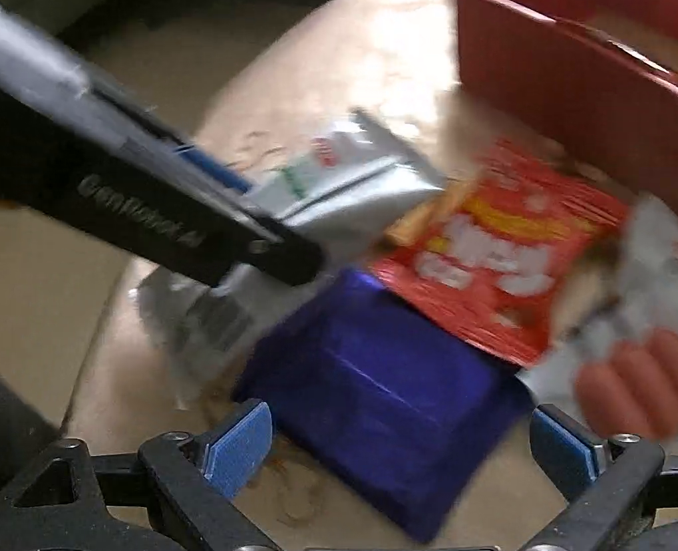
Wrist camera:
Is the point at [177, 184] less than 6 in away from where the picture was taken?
yes
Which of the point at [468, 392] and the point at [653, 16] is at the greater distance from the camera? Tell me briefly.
The point at [653, 16] sits farther back.
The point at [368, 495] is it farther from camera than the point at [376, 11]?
no
